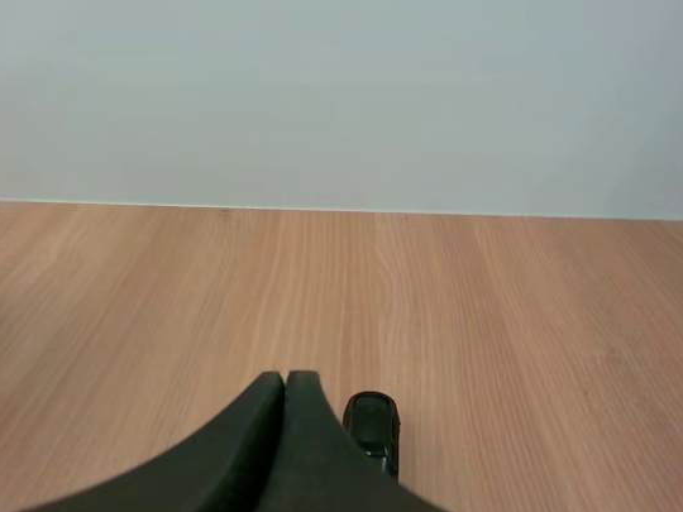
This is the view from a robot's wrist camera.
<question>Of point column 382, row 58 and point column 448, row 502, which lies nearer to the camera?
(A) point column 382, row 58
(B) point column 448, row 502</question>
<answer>B</answer>
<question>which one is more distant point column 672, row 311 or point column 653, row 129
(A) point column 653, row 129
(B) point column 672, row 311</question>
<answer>A</answer>
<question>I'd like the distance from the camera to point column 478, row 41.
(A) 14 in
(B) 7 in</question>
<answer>A</answer>
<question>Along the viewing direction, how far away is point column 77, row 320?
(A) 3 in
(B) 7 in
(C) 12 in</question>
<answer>C</answer>
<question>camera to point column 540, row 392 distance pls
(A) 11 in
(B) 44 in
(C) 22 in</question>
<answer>A</answer>
